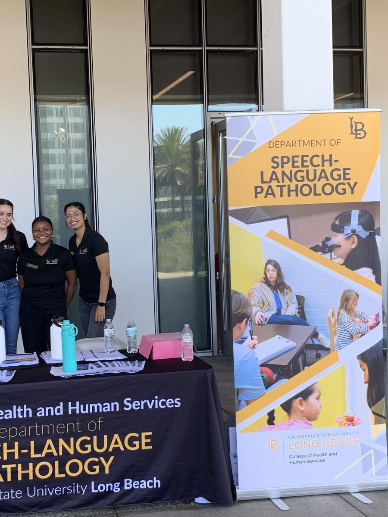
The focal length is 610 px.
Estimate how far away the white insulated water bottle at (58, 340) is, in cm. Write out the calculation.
Edge pixels: (57, 315), (55, 359)
Actual span ~ 25.1 cm
Span in pixels = sqrt((57 - 55)**2 + (359 - 315)**2) = 44 px
Distance = focal length * actual span / span in pixels = 610 * 25.1 / 44 = 348.0 cm
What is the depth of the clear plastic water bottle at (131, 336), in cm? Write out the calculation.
Edge pixels: (131, 319), (132, 354)
Actual span ~ 20.0 cm
Span in pixels = sqrt((132 - 131)**2 + (354 - 319)**2) = 35 px
Distance = focal length * actual span / span in pixels = 610 * 20.0 / 35 = 348.6 cm
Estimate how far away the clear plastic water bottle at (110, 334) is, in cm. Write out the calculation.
Edge pixels: (108, 319), (110, 353)
Actual span ~ 20.5 cm
Span in pixels = sqrt((110 - 108)**2 + (353 - 319)**2) = 34 px
Distance = focal length * actual span / span in pixels = 610 * 20.5 / 34 = 367.8 cm
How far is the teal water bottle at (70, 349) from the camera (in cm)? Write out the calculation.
Edge pixels: (69, 320), (68, 372)
Actual span ~ 27.7 cm
Span in pixels = sqrt((69 - 68)**2 + (372 - 320)**2) = 52 px
Distance = focal length * actual span / span in pixels = 610 * 27.7 / 52 = 324.9 cm
